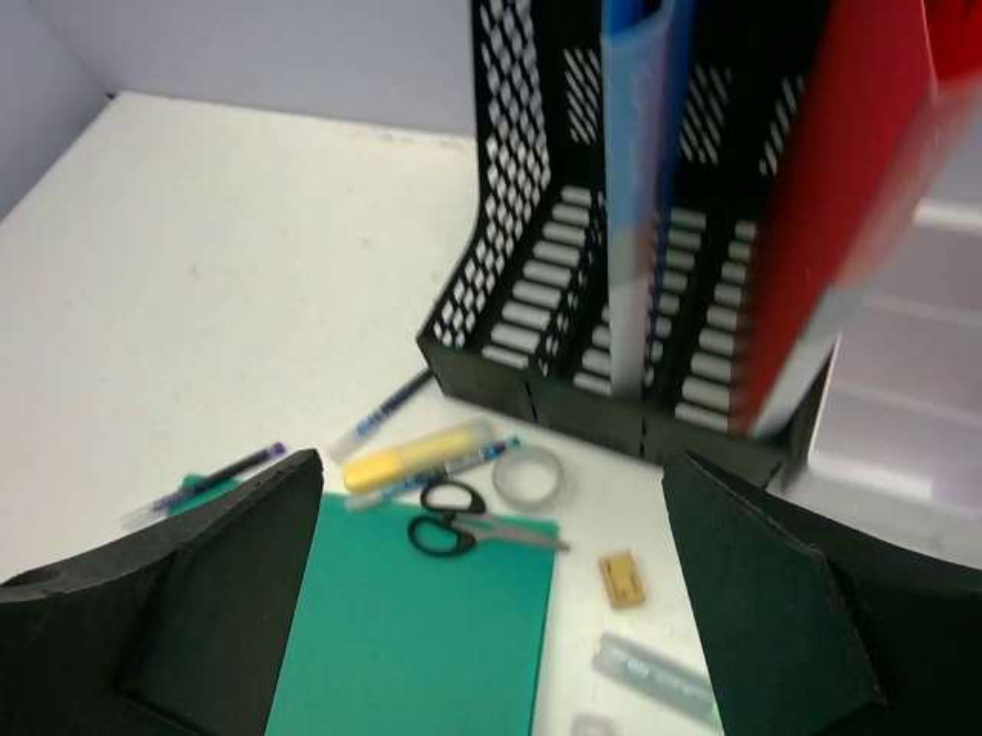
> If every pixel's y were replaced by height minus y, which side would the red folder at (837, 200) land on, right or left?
Right
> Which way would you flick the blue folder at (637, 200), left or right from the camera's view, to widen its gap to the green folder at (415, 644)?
Right
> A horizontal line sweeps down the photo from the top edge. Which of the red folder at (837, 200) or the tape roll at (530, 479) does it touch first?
The red folder
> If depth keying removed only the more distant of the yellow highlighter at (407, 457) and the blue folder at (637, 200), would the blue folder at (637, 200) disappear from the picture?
No
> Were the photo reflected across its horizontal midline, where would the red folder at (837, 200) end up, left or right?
Right
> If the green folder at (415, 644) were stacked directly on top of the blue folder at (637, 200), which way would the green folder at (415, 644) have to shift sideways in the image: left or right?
Right
